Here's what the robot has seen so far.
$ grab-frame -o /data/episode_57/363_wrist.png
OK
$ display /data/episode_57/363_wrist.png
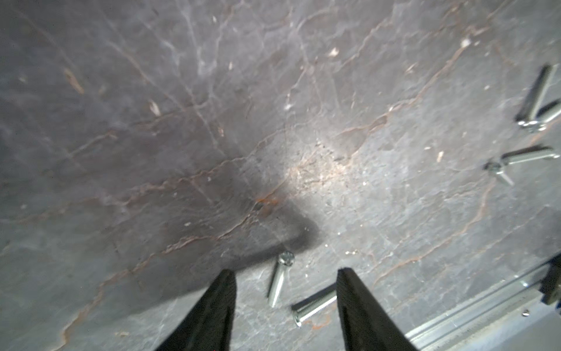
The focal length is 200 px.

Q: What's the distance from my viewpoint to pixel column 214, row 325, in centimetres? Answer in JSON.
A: {"answer_cm": 7.3}
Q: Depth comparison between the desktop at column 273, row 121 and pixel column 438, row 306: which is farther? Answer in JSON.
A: {"answer": "pixel column 438, row 306"}
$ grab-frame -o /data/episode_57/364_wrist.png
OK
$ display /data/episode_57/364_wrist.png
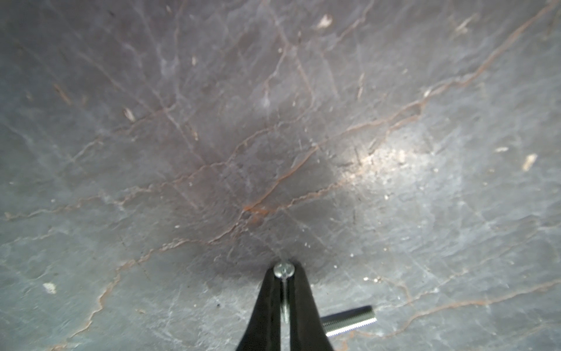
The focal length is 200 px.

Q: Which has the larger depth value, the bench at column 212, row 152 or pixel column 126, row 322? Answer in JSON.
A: {"answer": "pixel column 126, row 322"}
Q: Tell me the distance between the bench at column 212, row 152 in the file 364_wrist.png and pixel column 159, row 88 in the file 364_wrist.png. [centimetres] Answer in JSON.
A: {"answer_cm": 2.5}
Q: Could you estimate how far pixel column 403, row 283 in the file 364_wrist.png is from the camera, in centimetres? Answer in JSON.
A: {"answer_cm": 9.5}
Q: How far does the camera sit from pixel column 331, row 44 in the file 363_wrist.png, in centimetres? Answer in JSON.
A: {"answer_cm": 7.7}
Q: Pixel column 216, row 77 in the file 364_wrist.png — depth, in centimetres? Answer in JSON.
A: {"answer_cm": 6.2}
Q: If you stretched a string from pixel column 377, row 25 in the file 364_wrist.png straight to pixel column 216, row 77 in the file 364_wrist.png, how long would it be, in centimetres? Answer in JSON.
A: {"answer_cm": 5.0}
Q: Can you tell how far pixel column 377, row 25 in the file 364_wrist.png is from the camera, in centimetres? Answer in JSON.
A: {"answer_cm": 5.7}
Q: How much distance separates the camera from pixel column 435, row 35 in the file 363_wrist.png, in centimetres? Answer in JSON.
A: {"answer_cm": 8.8}
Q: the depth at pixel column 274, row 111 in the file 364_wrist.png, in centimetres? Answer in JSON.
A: {"answer_cm": 6.6}
